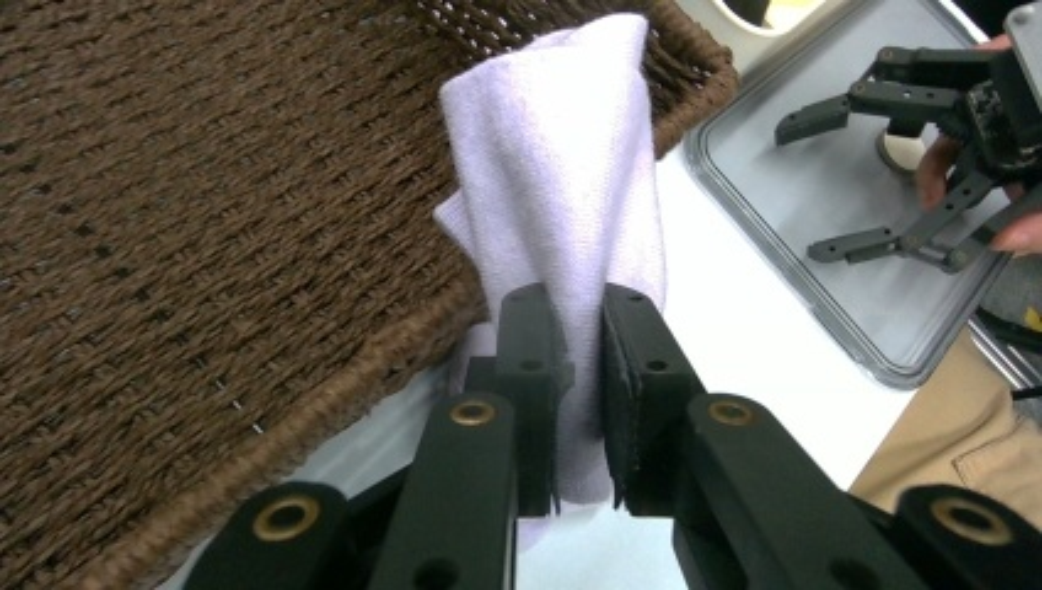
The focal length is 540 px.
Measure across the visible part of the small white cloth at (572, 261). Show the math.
Real size ≈ 4.2 cm
Edges: (477, 269), (661, 254)
Size in the image = √((661 - 477)² + (269 - 254)²) = 185 px
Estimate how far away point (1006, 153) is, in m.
0.258
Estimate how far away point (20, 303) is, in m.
0.204
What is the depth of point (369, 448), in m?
0.224
